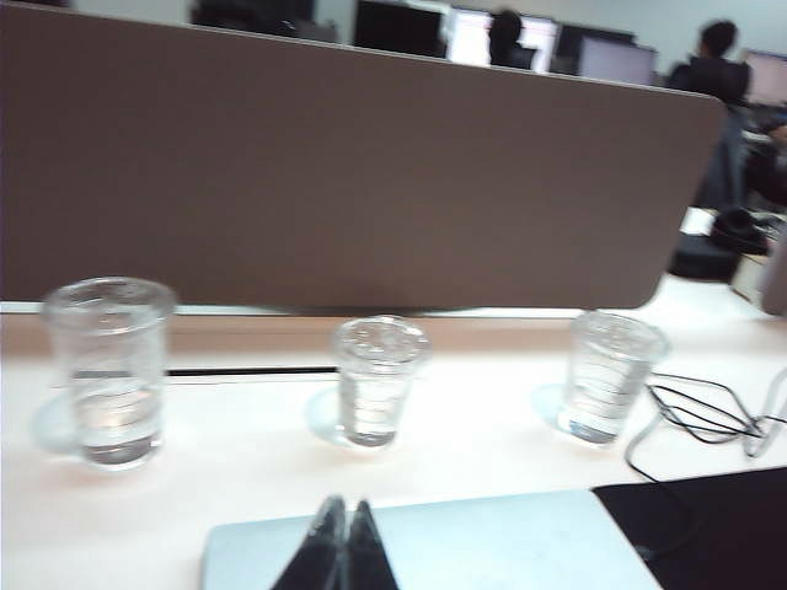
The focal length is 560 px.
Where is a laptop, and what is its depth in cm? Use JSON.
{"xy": [492, 542], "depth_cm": 43.7}
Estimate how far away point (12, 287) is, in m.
0.653
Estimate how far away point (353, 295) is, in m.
0.756
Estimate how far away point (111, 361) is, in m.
0.426
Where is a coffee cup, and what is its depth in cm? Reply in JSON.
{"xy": [605, 376], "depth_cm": 54.9}
